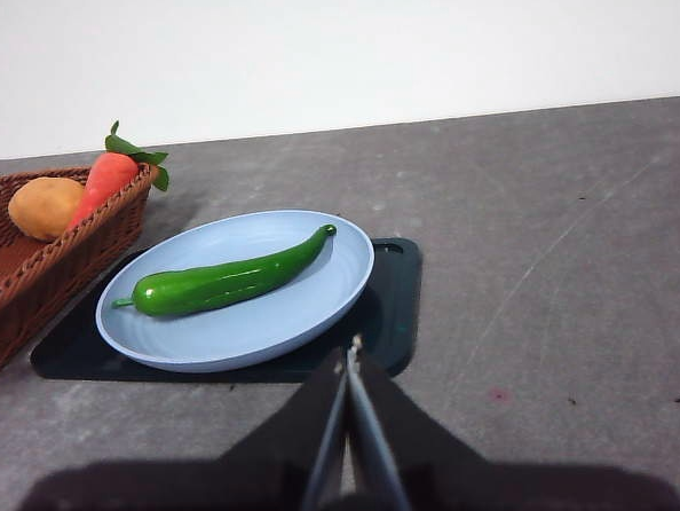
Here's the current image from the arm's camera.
What is the depth value of the black tray at <397, 304>? Measure in cm. Roughly is fine.
=> 36 cm.
What is the depth value of the brown wicker basket at <18, 275>? Measure in cm. Roughly is fine.
=> 36 cm.
What is the depth value of the blue plate at <317, 304>? Measure in cm. Roughly is fine.
=> 37 cm.
What is the depth value of point <539, 322>? Measure in cm. Roughly is fine.
=> 33 cm.
What is the depth value of point <219, 138>? Measure in cm. Roughly is fine.
=> 79 cm.
